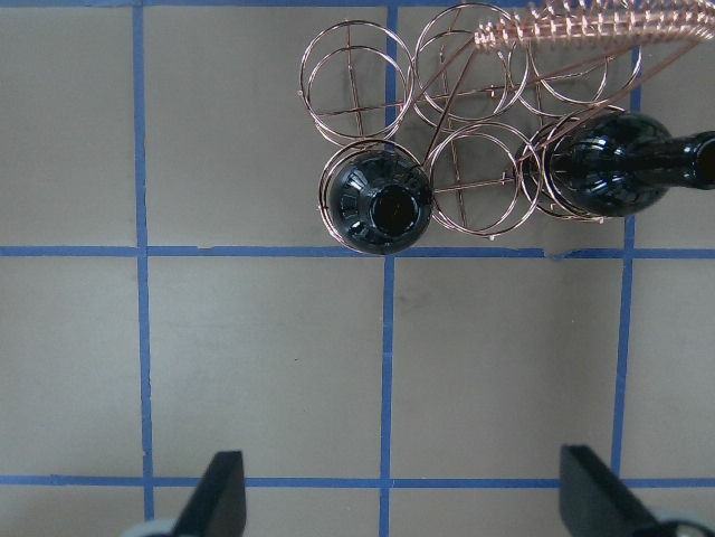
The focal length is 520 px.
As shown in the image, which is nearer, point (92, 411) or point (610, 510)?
point (610, 510)

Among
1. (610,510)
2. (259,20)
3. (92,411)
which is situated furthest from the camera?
(92,411)

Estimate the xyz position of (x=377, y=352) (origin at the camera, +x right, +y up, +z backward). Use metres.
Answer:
(0.013, -0.088, -0.517)

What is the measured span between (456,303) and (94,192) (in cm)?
37.0

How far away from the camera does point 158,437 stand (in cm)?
52.5

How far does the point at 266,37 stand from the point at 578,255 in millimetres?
367

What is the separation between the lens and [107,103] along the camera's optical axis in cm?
49.3

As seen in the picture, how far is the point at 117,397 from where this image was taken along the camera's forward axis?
0.521m

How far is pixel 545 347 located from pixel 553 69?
27.0 centimetres

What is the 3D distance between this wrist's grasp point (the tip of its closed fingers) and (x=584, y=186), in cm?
26.2

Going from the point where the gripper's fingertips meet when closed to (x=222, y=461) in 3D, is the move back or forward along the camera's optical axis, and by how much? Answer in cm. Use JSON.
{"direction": "back", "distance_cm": 2.3}

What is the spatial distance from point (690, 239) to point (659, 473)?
24.2 centimetres

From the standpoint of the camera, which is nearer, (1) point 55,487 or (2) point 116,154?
(2) point 116,154

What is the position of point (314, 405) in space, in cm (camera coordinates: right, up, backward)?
(-5.0, -14.2, -52.2)

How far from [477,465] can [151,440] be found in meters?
0.334

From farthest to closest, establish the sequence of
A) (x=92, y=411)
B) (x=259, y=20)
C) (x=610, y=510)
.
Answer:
(x=92, y=411) > (x=259, y=20) > (x=610, y=510)

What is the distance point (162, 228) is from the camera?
50.5 centimetres

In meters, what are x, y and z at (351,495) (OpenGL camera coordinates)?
(-0.013, -0.236, -0.531)

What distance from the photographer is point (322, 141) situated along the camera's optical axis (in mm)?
498

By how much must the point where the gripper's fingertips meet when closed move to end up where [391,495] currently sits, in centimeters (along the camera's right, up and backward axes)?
(1.7, -17.7, -37.2)

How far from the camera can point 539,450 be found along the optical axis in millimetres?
527

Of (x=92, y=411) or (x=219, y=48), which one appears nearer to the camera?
(x=219, y=48)

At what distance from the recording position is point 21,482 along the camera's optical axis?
0.529 metres

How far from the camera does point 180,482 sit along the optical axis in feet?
1.738

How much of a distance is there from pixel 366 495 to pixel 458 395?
0.140m

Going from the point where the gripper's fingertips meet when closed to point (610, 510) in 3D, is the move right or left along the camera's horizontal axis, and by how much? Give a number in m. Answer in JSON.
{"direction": "right", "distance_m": 0.044}

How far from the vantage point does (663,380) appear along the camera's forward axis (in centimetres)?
52.1
